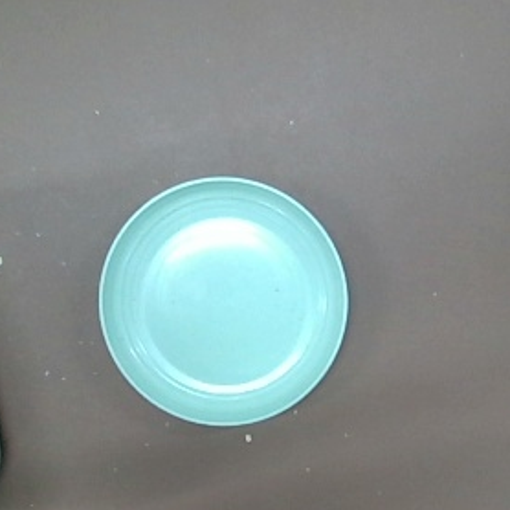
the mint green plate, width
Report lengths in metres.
Approximately 0.198 metres.
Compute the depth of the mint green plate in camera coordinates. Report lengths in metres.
Approximately 0.583 metres.
